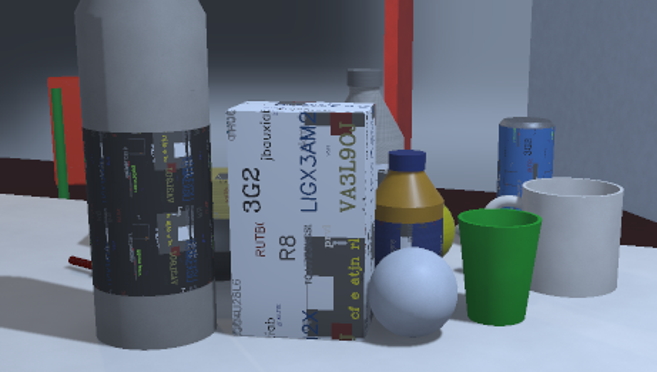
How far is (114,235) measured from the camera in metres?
0.676

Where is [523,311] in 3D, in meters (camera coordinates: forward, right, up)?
(0.733, 0.152, -0.098)

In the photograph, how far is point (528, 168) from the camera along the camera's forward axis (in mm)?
885

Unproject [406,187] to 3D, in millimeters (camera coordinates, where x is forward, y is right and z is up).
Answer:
(746, 61, -1)

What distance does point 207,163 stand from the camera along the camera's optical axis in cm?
69.7

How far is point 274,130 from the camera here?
679mm

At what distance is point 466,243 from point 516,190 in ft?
0.615

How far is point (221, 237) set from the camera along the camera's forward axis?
3.043ft

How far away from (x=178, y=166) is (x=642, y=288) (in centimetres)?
41.8

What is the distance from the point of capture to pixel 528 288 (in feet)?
2.392

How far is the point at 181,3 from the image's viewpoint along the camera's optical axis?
66.1cm

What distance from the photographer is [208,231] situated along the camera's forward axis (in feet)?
2.311

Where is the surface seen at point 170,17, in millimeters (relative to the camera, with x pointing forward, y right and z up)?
(652, -104, 111)

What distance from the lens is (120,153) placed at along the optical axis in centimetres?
66.2
